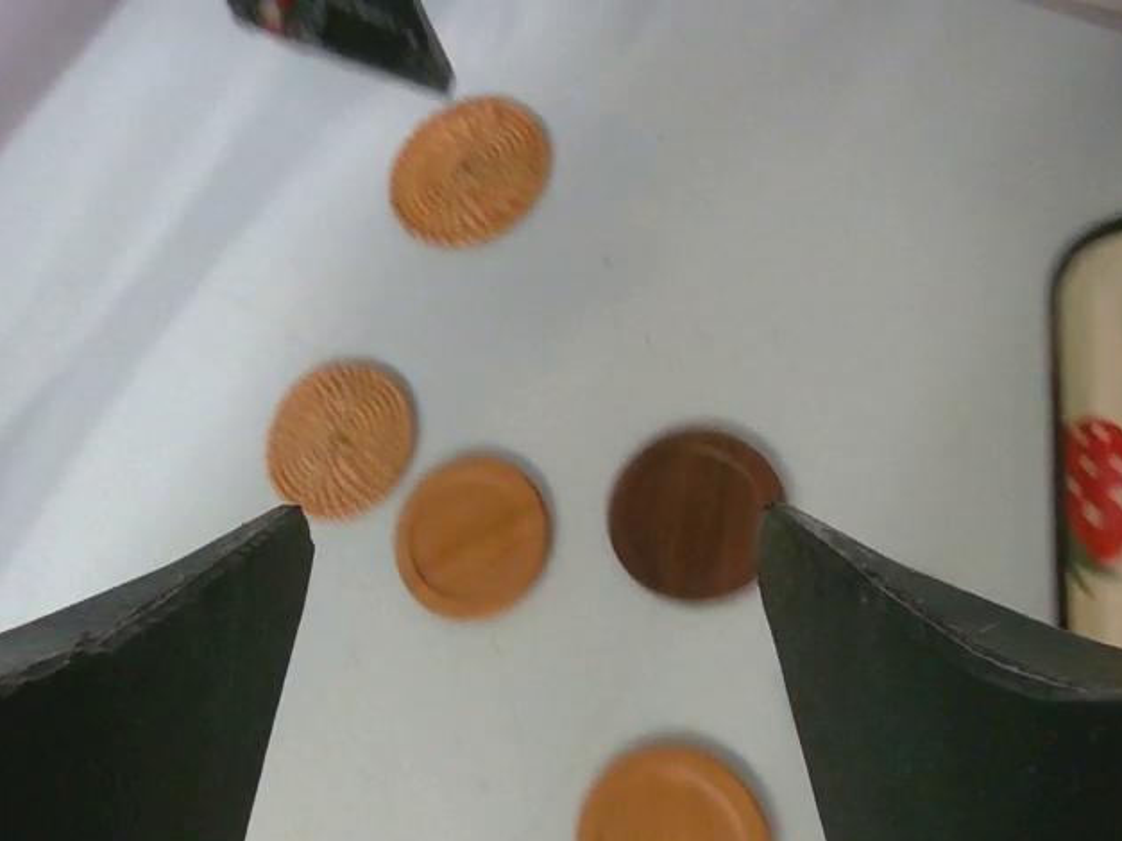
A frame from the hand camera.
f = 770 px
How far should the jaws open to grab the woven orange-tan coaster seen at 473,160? about 4.3 inches
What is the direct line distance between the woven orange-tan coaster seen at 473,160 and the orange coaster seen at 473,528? about 9.5 inches
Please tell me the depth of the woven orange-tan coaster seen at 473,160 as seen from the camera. about 19.6 inches
